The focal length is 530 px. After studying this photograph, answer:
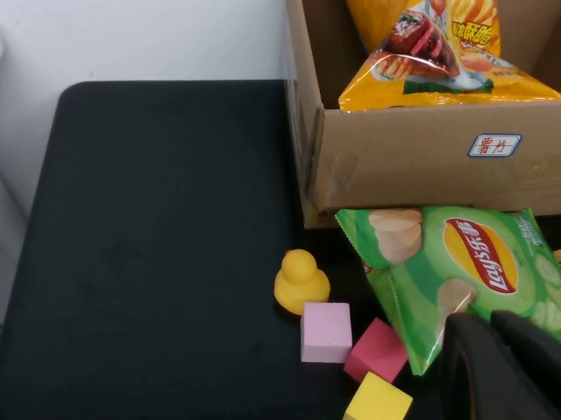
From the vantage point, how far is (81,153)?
1.812ft

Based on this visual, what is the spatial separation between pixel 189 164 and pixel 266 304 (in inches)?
7.15

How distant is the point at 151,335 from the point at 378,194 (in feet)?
0.732

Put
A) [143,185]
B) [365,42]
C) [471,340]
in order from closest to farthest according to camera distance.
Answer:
1. [471,340]
2. [365,42]
3. [143,185]

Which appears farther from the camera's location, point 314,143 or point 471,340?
point 314,143

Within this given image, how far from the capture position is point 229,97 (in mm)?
616

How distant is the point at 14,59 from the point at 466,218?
501mm

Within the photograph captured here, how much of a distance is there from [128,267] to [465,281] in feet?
0.919

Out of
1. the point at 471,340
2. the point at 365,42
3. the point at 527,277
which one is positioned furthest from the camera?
the point at 365,42

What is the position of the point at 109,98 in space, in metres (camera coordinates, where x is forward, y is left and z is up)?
(0.607, 0.191, 0.135)

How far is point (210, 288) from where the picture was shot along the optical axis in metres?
0.458

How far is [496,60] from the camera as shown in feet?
1.376

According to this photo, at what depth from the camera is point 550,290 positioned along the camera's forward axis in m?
0.387

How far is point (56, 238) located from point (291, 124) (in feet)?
0.837

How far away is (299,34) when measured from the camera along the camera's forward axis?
45.5 cm

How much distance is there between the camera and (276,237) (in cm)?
49.5

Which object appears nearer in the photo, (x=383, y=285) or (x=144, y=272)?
(x=383, y=285)

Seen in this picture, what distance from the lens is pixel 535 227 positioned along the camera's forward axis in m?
0.441

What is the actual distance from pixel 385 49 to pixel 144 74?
338 millimetres

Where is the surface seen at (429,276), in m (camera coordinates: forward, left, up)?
(0.378, -0.109, -0.043)

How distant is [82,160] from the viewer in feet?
1.792

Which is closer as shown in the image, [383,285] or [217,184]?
[383,285]

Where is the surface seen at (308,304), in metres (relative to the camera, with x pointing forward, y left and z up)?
(0.420, -0.026, -0.069)
